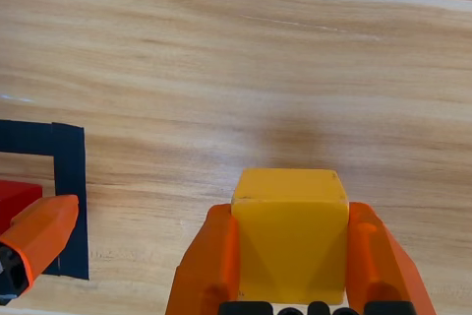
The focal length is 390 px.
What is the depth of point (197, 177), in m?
0.237
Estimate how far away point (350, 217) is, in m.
0.134
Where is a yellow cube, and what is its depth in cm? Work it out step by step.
Pixel: (290, 213)
Edge pixels: (240, 235), (346, 237)
Size in pixels = √((346 − 240)² + (237 − 235)²) = 106 px
Physical size ≈ 3.7 cm
Distance from the camera = focal length × physical size ÷ size in pixels = 390 × 3.7 ÷ 106 = 13.6 cm
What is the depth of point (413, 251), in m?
0.246
